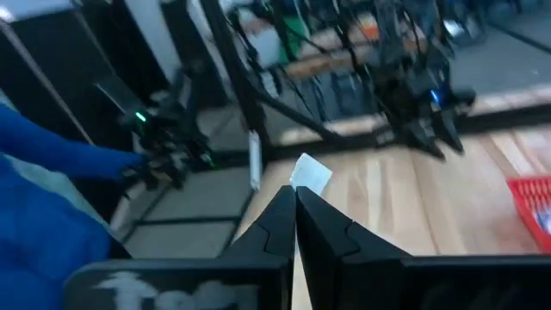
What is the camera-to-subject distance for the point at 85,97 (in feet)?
6.572

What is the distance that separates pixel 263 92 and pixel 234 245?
675 millimetres

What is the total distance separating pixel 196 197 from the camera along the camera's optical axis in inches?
96.97

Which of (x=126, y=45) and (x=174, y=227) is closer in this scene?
(x=174, y=227)

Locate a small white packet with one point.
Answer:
(310, 175)

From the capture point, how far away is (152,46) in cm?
272.8

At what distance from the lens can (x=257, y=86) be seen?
0.713 meters

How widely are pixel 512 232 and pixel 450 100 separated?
0.727 feet

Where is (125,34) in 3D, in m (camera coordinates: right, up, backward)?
(-1.365, 1.113, -2.539)

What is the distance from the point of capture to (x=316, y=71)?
1646 millimetres

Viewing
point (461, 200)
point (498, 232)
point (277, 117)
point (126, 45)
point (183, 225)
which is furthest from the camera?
point (126, 45)

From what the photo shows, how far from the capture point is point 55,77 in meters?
1.848

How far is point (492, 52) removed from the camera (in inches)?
112.31

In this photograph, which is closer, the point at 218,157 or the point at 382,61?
the point at 382,61

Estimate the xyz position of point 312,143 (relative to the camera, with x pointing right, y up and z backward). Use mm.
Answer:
(108, 35, -805)

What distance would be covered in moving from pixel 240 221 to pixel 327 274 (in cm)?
59.5

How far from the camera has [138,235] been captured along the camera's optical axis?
7.511 ft

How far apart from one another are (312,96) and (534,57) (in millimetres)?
2127
